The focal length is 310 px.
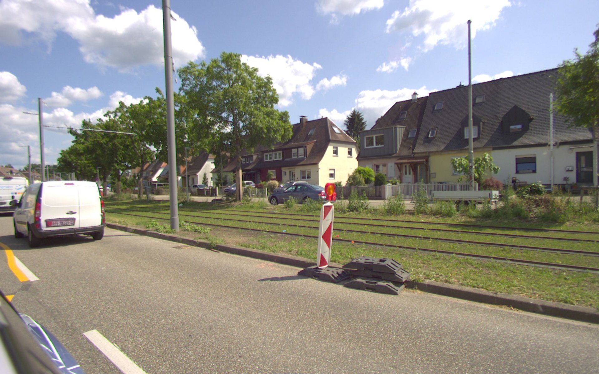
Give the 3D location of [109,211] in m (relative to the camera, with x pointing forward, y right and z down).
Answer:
(8.66, -5.14, 0.70)

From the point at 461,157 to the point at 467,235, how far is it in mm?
18761

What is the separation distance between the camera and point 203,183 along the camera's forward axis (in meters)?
56.7

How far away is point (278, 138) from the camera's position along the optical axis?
2109 centimetres

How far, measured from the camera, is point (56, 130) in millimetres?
30238

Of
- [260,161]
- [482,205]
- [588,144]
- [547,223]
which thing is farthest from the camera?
[260,161]

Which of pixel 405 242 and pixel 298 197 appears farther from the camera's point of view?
pixel 298 197

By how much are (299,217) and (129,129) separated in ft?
102

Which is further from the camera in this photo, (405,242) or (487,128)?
(487,128)

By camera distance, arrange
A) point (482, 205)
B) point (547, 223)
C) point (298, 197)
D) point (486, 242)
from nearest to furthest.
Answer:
point (486, 242)
point (547, 223)
point (482, 205)
point (298, 197)

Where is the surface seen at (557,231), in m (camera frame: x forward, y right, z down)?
(9.43, 7.95, 1.35)

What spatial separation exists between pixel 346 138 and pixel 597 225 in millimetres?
31477

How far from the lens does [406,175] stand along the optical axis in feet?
93.7

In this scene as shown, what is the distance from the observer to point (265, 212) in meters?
18.5

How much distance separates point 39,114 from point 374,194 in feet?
103

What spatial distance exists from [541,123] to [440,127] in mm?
7199

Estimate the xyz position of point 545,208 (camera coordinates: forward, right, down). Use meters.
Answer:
(11.28, 9.08, 0.81)

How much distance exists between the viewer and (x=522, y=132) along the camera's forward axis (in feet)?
86.3

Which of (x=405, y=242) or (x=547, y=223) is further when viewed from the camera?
(x=547, y=223)

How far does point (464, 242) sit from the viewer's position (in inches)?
328

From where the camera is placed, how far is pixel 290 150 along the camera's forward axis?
39010 millimetres

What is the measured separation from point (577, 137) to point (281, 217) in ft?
67.7

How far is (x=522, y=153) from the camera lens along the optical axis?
74.5ft
